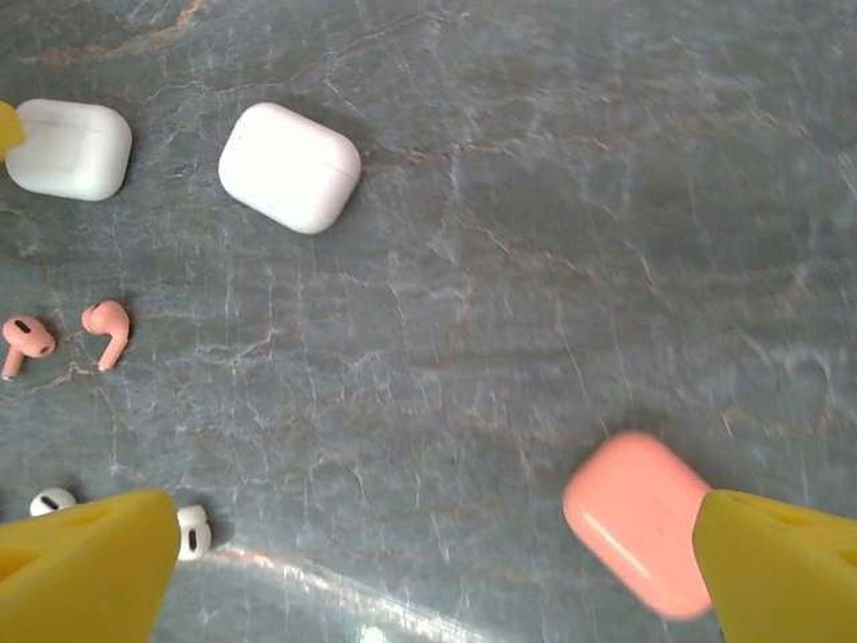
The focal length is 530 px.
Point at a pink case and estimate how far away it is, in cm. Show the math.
Location: (632, 501)
Endpoints: (611, 570), (700, 481)
Apparent size = √((700 − 611)² + (570 − 481)²) = 126 px
Actual size ≈ 4.3 cm
Distance from the camera = focal length × actual size ÷ apparent size = 530 × 4.3 ÷ 126 = 18.1 cm
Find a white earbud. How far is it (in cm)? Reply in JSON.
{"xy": [48, 496], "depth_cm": 23.3}
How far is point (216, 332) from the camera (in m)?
0.236
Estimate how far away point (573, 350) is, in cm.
20.4
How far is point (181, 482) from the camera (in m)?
0.233
